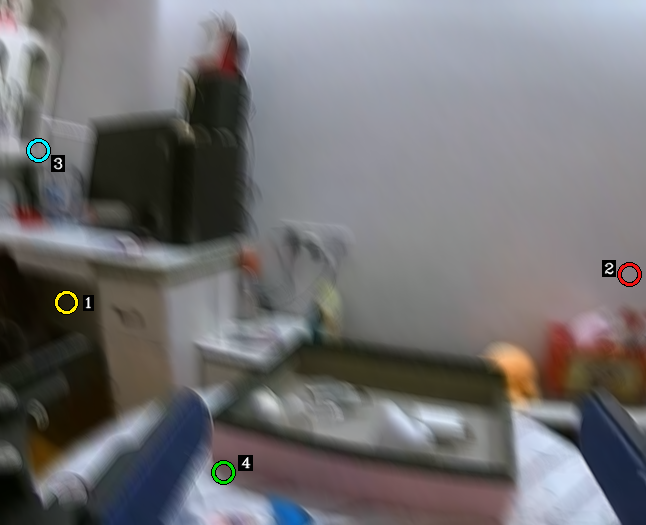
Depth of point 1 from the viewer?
Point 1 sits about 2220 millimetres away.
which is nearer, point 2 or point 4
Pretty sure it's point 4.
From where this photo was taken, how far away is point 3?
2074 millimetres, roughly.
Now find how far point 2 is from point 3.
I get 2879 millimetres.
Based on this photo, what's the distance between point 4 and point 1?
They're about 2298 millimetres apart.
